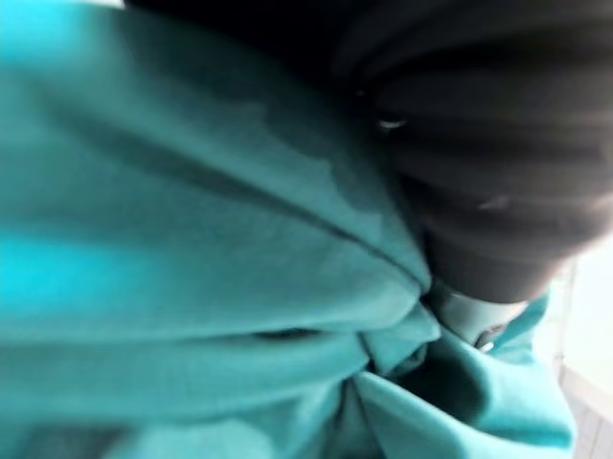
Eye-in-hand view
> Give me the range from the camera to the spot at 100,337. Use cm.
Depth: 6.8 cm.
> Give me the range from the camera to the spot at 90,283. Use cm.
Depth: 6.7 cm.
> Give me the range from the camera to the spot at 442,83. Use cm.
Depth: 6.1 cm.
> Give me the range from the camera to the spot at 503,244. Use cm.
Depth: 7.6 cm.
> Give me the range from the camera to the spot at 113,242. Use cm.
Depth: 8.6 cm.
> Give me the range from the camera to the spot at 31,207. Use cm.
Depth: 6.4 cm.
